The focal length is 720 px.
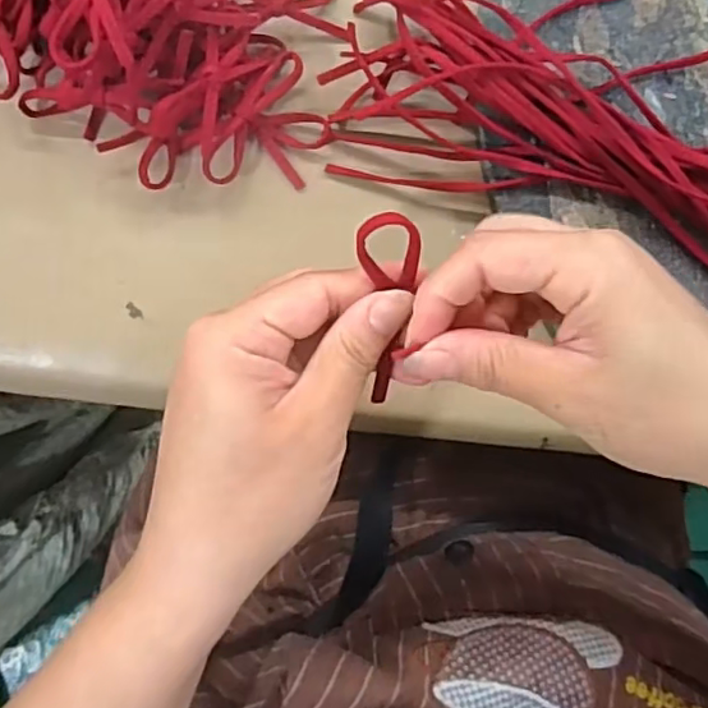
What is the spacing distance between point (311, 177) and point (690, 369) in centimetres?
20.7

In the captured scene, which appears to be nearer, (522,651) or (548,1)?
(522,651)

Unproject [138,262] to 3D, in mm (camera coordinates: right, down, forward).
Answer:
(-100, -45, 346)

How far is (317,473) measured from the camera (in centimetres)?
23.8

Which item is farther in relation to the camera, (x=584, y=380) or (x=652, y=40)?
(x=652, y=40)

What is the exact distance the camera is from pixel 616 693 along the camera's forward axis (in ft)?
0.98

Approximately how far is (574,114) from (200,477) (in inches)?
8.97

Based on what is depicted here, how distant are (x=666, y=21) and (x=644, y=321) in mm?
218

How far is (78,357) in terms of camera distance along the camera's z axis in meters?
0.35

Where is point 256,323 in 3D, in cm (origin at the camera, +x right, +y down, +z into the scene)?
(-3.0, -1.1, 23.3)

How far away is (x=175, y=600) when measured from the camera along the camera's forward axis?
0.751 feet

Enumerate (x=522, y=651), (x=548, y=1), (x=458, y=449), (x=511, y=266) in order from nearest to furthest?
(x=511, y=266) → (x=522, y=651) → (x=548, y=1) → (x=458, y=449)

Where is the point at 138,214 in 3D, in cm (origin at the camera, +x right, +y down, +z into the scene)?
(-10.1, -6.8, 34.6)

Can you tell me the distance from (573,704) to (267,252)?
23.5 cm

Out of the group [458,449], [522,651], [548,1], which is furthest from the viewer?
[458,449]

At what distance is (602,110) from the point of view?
0.31 meters

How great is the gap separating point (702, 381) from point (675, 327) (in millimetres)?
18

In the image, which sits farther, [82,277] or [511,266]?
[82,277]

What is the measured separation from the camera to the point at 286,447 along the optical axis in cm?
23.1

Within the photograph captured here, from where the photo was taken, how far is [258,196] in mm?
349

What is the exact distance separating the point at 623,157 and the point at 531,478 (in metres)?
0.20

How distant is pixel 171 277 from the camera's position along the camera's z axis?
34.8 cm

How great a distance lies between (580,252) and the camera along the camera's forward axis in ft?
0.70
